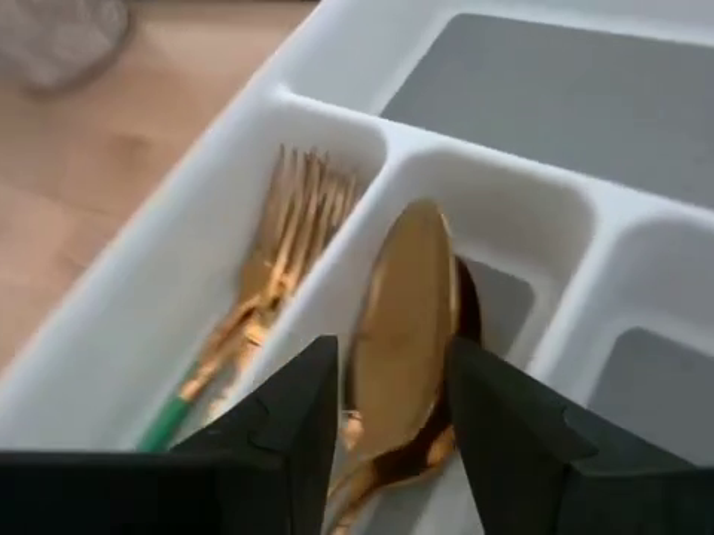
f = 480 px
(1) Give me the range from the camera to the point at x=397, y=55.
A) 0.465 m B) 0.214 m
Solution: B) 0.214 m
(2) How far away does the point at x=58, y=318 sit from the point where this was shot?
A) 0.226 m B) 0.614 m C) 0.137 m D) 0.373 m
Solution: C) 0.137 m
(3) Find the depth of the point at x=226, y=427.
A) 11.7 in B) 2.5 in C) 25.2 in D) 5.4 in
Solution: B) 2.5 in
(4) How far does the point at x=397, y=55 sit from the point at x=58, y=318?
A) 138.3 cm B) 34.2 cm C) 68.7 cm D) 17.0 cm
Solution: D) 17.0 cm
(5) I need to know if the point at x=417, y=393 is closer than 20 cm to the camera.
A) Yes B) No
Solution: A) Yes
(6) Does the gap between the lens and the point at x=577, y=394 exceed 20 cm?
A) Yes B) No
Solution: B) No
